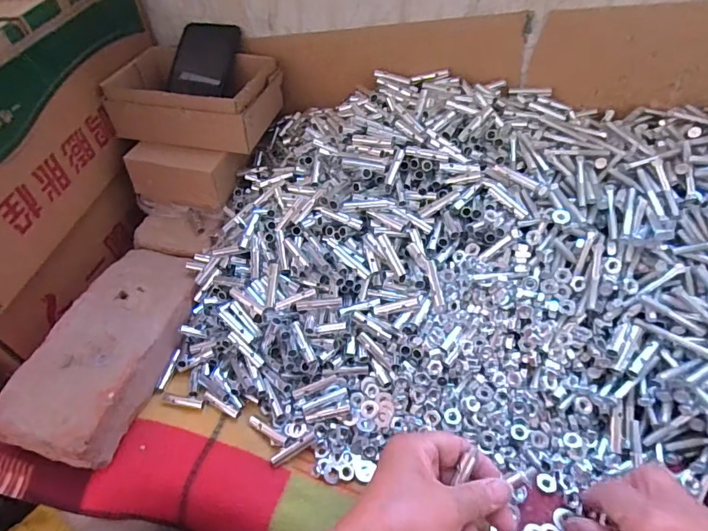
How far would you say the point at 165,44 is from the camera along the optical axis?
0.599m

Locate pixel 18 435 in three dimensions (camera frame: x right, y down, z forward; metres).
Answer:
(-0.288, 0.146, 0.361)

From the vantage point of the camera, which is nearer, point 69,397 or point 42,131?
point 69,397

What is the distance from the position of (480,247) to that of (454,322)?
0.078m

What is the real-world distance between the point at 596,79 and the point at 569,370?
1.038 feet

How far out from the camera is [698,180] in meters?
0.421

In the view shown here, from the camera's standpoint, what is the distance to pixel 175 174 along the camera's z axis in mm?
511

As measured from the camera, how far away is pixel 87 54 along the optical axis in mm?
483

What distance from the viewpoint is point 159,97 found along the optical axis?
46.9 centimetres

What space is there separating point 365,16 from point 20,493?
1.975 feet

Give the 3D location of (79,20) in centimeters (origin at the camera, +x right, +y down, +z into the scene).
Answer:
(-30.5, -27.1, 47.0)

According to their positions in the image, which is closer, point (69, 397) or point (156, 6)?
point (69, 397)

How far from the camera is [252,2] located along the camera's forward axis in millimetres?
529

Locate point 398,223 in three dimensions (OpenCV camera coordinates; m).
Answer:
(0.043, -0.042, 0.444)

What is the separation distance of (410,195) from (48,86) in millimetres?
385

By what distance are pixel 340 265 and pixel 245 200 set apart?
0.571 feet

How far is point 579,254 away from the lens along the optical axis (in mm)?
411

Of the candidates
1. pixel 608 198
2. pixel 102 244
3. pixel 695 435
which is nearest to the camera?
pixel 695 435

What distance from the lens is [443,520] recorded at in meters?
0.270

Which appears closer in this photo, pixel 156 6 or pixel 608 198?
pixel 608 198

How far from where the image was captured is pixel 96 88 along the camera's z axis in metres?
0.495

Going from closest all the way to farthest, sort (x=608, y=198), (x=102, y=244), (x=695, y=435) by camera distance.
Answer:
(x=695, y=435) < (x=608, y=198) < (x=102, y=244)

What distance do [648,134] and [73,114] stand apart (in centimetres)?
60.6
